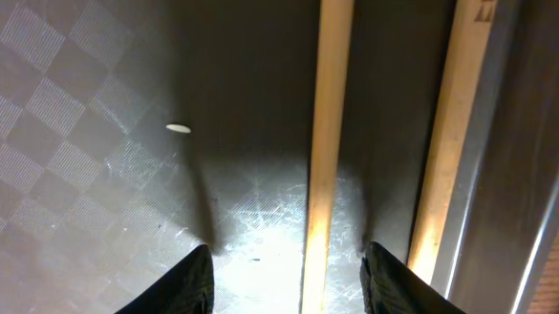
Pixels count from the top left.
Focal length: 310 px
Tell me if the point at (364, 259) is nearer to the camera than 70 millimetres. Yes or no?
no
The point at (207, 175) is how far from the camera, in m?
0.092 metres
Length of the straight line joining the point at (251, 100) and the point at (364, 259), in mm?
59 millimetres
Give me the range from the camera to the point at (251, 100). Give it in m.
0.083 metres
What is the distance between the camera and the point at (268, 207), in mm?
96 millimetres
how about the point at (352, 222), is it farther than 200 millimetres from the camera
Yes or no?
no
